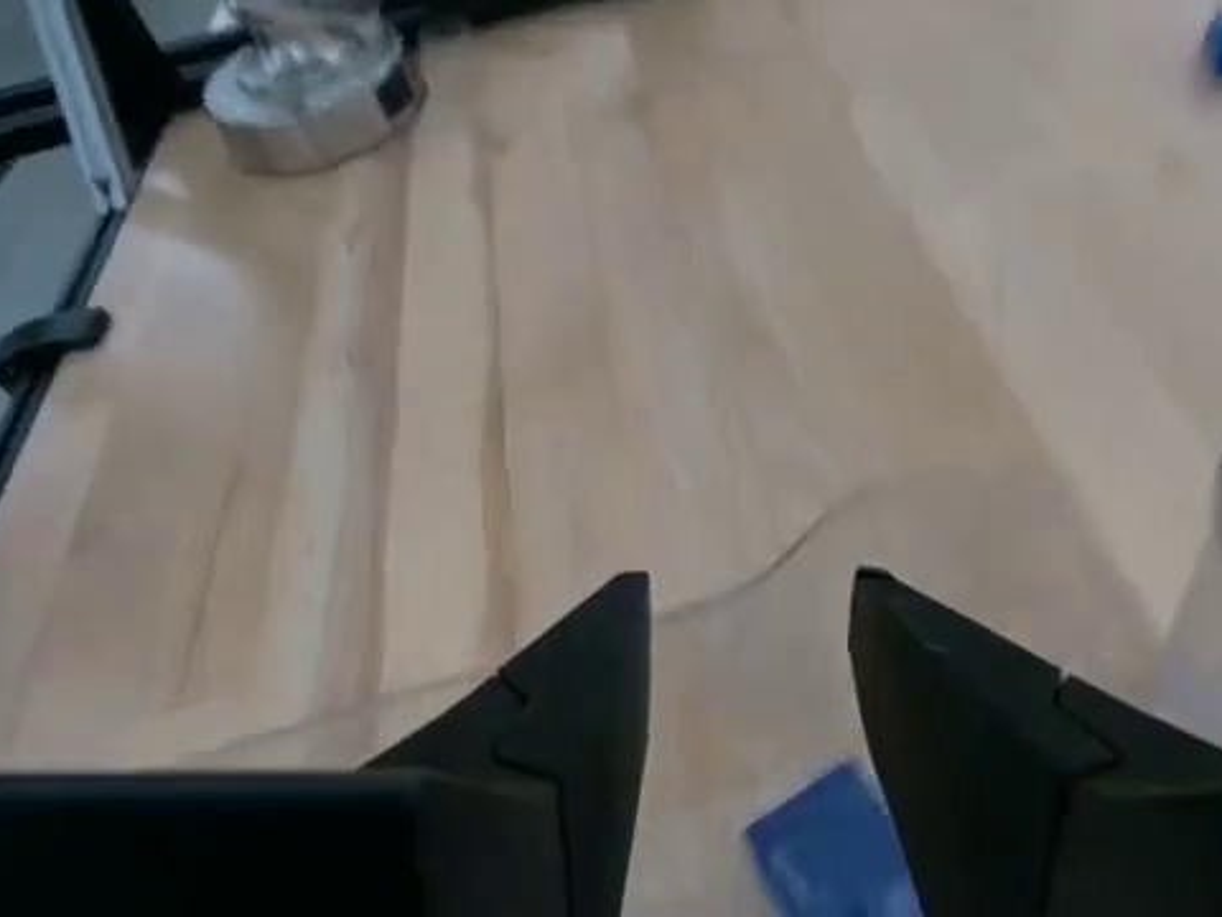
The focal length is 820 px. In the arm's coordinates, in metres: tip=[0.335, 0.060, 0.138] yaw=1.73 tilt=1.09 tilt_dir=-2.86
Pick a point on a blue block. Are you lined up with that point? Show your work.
Blue block: at (826, 849)
Going straight down, the gripper lands at: (822, 860)
Gap right in the picture ≈ 0.001 m
Gap up in the picture ≈ 0.003 m
Picture right, in the arm's axes = (cos(yaw), sin(yaw)) = (cos(1.73), sin(1.73)) = (-0.159, 0.987)
Picture up, in the arm's axes = (-sin(yaw), cos(yaw)) = (-0.987, -0.159)
Move = gap right · picture right + gap up · picture up = 0.001 · (-0.159, 0.987) + 0.003 · (-0.987, -0.159) = (-0.003, 0.001) m
Target = tip + move = (0.335, 0.060) + (-0.003, 0.001) = (0.332, 0.061) m
Distance to move = √((-0.003)² + 0.001²) = 0.003 m
Lined up (within 0.02 m)? 0.003 < 0.02, so yes
